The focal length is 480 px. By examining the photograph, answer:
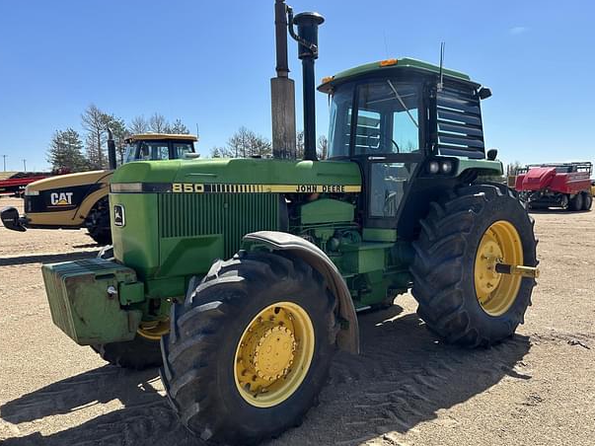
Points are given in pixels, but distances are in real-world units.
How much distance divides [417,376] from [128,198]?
8.54 feet

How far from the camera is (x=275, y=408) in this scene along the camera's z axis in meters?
2.94

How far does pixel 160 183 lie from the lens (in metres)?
3.33

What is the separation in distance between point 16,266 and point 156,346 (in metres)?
6.16

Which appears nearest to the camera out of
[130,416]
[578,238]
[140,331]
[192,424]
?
[192,424]

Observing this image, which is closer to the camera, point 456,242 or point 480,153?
point 456,242

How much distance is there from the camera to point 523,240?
4.94 m

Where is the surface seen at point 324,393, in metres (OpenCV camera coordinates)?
(0.20, 1.26, 3.53)

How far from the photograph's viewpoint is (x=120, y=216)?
3543mm

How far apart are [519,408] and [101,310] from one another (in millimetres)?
2921

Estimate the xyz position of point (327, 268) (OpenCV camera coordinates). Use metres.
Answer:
(0.20, 0.31, 3.24)

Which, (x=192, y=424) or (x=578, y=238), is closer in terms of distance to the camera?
(x=192, y=424)

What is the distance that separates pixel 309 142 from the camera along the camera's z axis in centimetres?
437

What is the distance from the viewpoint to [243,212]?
3.74 m

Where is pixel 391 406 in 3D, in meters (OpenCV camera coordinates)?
(0.65, 1.28, 3.32)

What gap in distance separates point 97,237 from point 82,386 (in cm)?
719

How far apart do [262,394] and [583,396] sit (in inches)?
91.4

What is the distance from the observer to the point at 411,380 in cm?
373

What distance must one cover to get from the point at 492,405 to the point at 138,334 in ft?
9.23

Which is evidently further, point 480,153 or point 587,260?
point 587,260

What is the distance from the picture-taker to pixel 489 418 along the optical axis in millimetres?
3142

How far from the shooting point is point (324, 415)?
3.21m

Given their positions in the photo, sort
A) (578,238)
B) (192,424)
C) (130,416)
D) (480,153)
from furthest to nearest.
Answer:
(578,238), (480,153), (130,416), (192,424)
